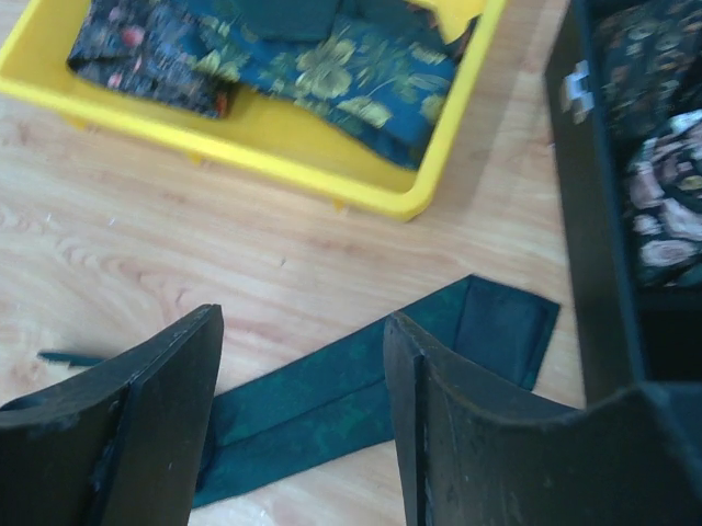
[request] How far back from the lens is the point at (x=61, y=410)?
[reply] roughly 0.066 meters
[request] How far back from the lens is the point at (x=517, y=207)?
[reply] roughly 0.329 meters
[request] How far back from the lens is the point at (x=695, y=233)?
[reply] roughly 0.233 meters
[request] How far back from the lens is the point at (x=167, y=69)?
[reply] roughly 0.333 meters
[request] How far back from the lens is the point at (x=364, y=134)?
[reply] roughly 0.338 meters
